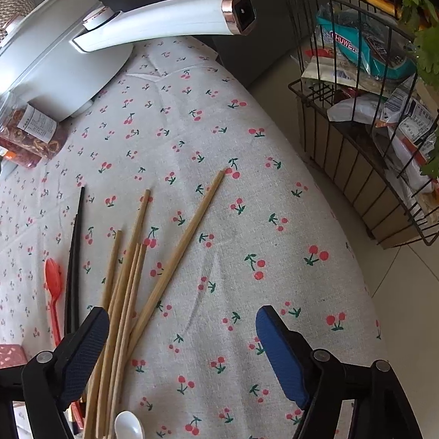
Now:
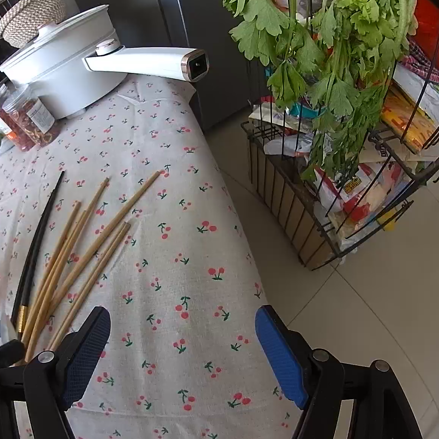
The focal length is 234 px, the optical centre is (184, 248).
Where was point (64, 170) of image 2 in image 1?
[84, 185]
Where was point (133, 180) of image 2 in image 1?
[187, 188]
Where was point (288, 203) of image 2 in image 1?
[362, 178]
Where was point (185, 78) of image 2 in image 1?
[232, 30]
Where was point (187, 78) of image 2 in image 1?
[235, 30]
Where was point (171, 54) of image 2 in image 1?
[197, 2]
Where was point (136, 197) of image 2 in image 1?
[200, 214]
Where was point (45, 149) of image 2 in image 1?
[55, 161]
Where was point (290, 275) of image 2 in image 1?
[362, 253]
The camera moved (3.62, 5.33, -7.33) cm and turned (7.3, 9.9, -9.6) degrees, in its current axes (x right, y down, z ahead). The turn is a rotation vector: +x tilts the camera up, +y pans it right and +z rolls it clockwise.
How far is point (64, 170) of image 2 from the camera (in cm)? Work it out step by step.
In image 1: (84, 185)
Lens distortion: too large to triangulate
Depth ≈ 29.9 cm
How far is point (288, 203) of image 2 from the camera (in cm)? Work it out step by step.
In image 1: (362, 178)
Lens distortion: too large to triangulate
Depth ≈ 38.1 cm
